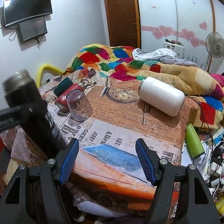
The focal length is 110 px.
(1) Camera-wise, the green bottle at (195, 141) or the spot at (91, 184), which is closer?
(1) the spot at (91, 184)
(2) the green bottle at (195, 141)
Solution: (1)
(2) Work out whether the newspaper-print tablecloth at (126, 124) or the spot at (44, 73) is the more distant one.
(1) the spot at (44, 73)
(2) the newspaper-print tablecloth at (126, 124)
Solution: (1)
(3) does the camera sit more than 23 inches from the white flask at (161, 95)
(1) Yes
(2) No
Solution: (2)
(4) Please give distance of the green bottle at (195, 141) from the white flask at (161, 95).
(1) 4.2 inches
(2) 18.8 inches
(3) 6.9 inches
(4) 11.4 inches
Solution: (4)
(5) How much farther away does the spot at (106, 40) sit than the spot at (26, 64)?
(1) 32.3 inches
(2) 61.6 inches
Solution: (2)
(6) Guess how far the spot at (162, 51) is from the lens.
(1) 31.7 inches
(2) 74.6 inches
(3) 48.6 inches
(4) 114.4 inches
Solution: (1)
(7) Is the spot at (73, 66) nearer the camera than the spot at (92, 163), or is it the reverse?
(1) the spot at (92, 163)
(2) the spot at (73, 66)
Solution: (1)
